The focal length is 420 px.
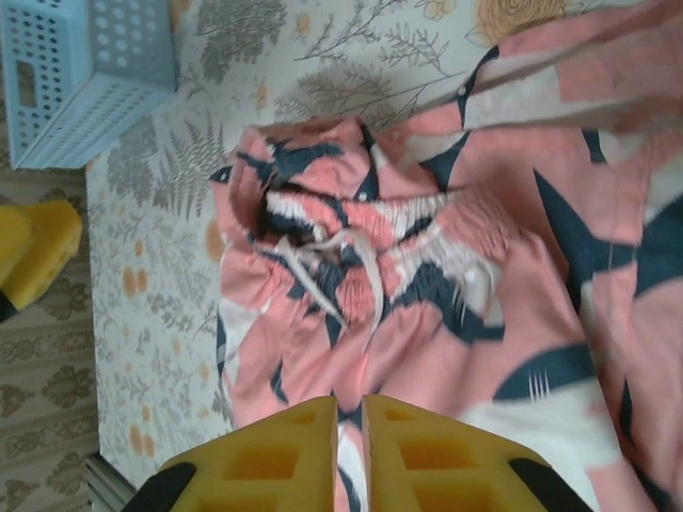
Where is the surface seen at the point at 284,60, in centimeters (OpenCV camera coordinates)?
(-4.4, -14.4, 30.5)

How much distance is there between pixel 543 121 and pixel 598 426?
0.409 feet

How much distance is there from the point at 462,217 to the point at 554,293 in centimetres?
4.8

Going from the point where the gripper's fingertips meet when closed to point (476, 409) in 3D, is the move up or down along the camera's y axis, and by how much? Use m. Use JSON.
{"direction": "down", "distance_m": 0.031}

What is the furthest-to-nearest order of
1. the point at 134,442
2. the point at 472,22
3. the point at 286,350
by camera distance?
the point at 134,442
the point at 286,350
the point at 472,22

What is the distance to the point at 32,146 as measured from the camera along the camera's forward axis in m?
0.50

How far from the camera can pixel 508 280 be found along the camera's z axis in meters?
0.18

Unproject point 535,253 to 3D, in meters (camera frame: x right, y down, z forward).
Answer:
(0.079, -0.001, 0.172)

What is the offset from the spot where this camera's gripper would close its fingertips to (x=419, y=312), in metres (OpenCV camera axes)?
(0.034, -0.010, 0.100)

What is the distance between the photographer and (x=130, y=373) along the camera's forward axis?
53.1 centimetres

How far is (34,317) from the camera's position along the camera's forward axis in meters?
0.63

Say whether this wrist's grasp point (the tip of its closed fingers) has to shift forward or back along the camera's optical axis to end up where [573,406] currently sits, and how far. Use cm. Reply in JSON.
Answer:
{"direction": "forward", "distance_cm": 6.2}

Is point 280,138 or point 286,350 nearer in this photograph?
point 280,138

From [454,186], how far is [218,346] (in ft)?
0.67

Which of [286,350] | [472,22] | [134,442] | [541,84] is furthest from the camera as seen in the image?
[134,442]

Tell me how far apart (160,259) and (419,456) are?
0.44 metres

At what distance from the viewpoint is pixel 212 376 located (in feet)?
1.29

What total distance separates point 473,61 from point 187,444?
43.9 cm

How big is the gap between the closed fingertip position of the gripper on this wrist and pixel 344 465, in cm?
19.0

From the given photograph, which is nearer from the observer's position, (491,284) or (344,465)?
(491,284)

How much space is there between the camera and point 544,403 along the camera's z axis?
16.2cm

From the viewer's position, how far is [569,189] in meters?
0.17

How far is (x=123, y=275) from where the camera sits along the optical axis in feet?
1.75

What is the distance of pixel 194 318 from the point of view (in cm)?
41.1

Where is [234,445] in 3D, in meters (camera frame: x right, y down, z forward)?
(-0.018, 0.031, 0.069)

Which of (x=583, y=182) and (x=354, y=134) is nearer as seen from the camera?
(x=583, y=182)

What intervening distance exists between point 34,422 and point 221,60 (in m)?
0.62
